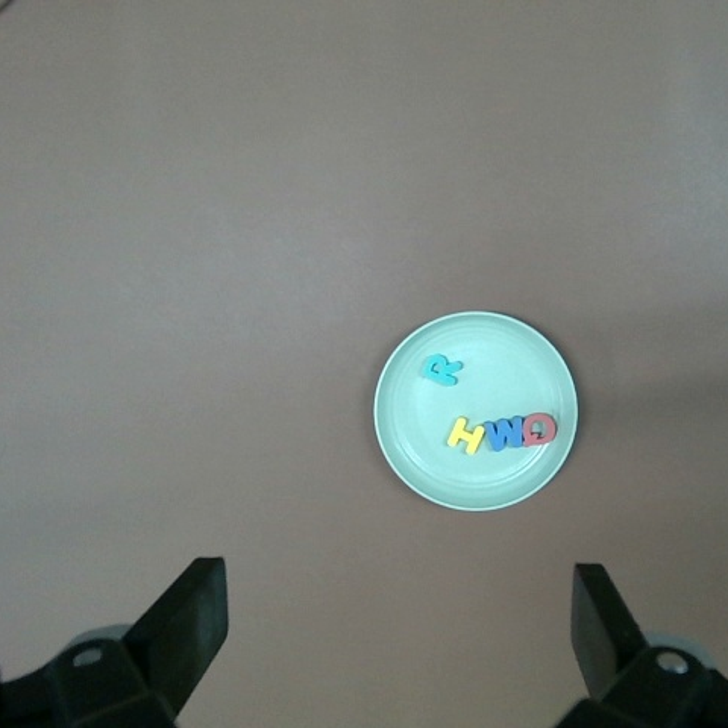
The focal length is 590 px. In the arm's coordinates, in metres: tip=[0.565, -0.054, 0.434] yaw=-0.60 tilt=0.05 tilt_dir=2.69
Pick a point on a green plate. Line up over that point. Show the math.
Green plate: pixel (516, 375)
Where the gripper would land: (451, 390)
Error right in the picture ≈ 0.065 m
Error up in the picture ≈ 0.014 m
Picture right, in the arm's axes = (cos(yaw), sin(yaw)) = (cos(-0.60), sin(-0.60)) = (0.825, -0.565)
Picture up, in the arm's axes = (-sin(yaw), cos(yaw)) = (0.565, 0.825)
Move = error right * picture right + error up * picture up = 0.065 * (0.825, -0.565) + 0.014 * (0.565, 0.825) = (0.062, -0.025) m
Target = tip + move = (0.565, -0.054) + (0.062, -0.025) = (0.627, -0.079) m
Length of the move = sqrt(0.062^2 + (-0.025)^2) = 0.067 m
Lined up before the move (within 0.02 m)? 0.067 >= 0.02, so no
